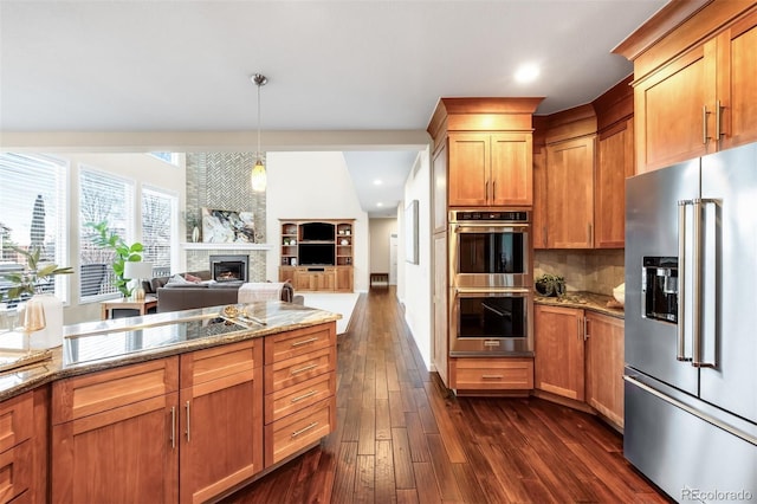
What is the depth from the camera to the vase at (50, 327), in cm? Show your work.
Edge pixels: (47, 294), (45, 349)
Physical span across the view ≈ 23.5 cm
Span in the image = sqrt((47 - 45)^2 + (349 - 294)^2) = 55 px
Focal length ≈ 330 px
Distance = focal length * physical span / span in the image = 330 * 23.5 / 55 = 141.0 cm
